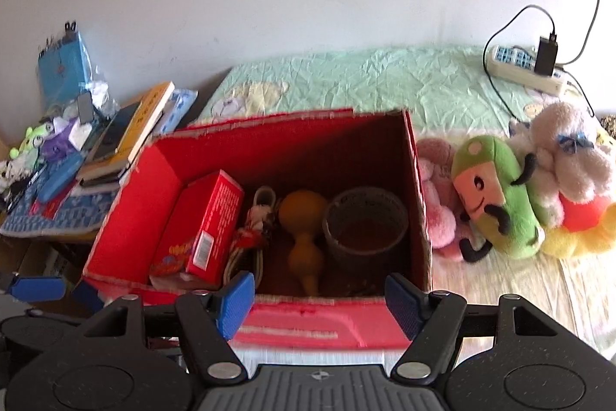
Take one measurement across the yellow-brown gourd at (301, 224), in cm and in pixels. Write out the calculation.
Actual span: about 9.5 cm
Edge pixels: (298, 279), (303, 190)
Span in the image = sqrt((303 - 298)^2 + (279 - 190)^2) = 89 px
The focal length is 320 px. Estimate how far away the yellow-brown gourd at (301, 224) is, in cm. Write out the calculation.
Depth = focal length * actual span / span in the image = 320 * 9.5 / 89 = 34.2 cm
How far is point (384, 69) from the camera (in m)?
0.599
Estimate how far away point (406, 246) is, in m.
0.300
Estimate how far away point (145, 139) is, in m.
0.576
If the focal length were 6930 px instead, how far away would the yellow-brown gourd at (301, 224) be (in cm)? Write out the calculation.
Depth = focal length * actual span / span in the image = 6930 * 9.5 / 89 = 739.7 cm
